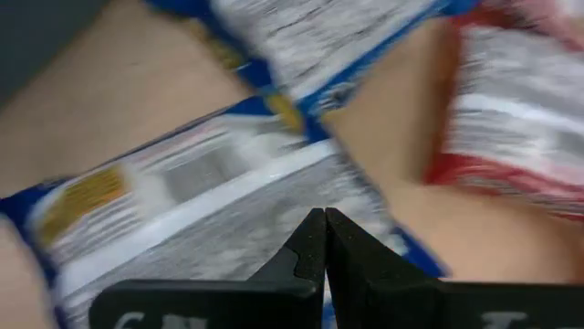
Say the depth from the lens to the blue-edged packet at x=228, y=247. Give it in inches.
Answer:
5.6 inches.
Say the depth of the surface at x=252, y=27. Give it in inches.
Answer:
6.6 inches.
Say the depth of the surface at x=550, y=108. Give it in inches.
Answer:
6.6 inches.
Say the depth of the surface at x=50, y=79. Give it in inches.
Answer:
5.3 inches.
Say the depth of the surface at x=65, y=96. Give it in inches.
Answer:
5.4 inches.
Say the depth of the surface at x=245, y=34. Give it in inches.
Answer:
6.5 inches.
